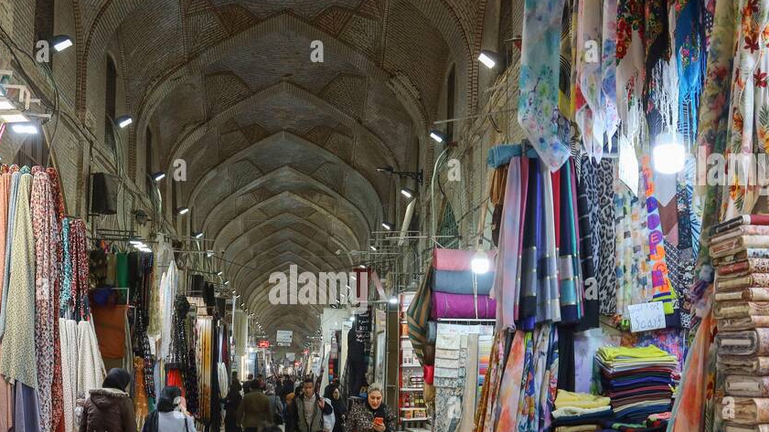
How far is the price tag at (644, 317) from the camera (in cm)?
437.5
